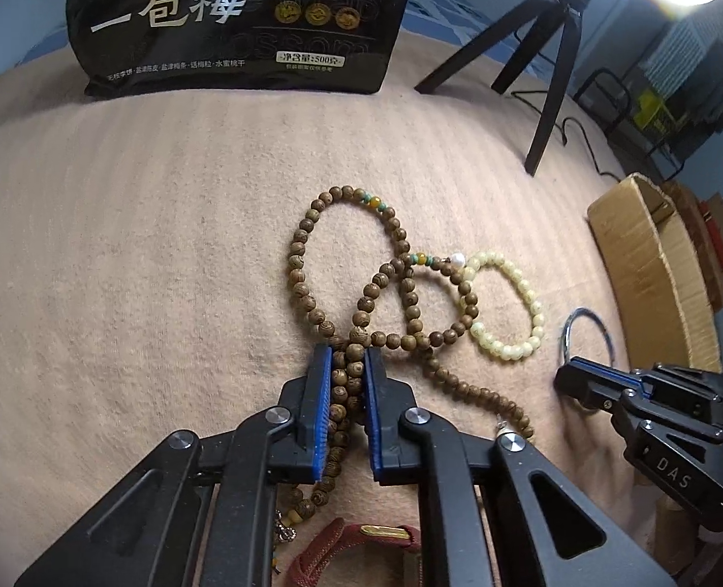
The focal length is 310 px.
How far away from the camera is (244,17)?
130mm

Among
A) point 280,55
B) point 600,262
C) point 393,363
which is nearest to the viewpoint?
point 393,363

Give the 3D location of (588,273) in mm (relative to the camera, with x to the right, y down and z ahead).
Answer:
(179, -12, 200)

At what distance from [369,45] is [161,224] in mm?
177

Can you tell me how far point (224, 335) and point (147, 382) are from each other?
0.128ft

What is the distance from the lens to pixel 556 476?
53 mm

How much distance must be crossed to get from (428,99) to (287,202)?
168mm

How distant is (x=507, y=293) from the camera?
0.166 metres

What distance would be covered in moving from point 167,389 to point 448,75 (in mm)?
297

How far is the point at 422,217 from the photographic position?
167 millimetres

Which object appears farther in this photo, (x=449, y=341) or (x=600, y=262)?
(x=600, y=262)

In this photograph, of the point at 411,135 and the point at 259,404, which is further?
the point at 411,135

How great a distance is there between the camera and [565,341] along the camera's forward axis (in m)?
0.166

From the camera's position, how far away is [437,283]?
0.154m

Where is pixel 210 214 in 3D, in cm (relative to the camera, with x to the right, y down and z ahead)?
(-7.1, -3.7, 13.2)

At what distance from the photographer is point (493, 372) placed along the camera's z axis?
0.477ft

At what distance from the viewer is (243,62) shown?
0.515ft

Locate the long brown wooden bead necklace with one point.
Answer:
(301,255)
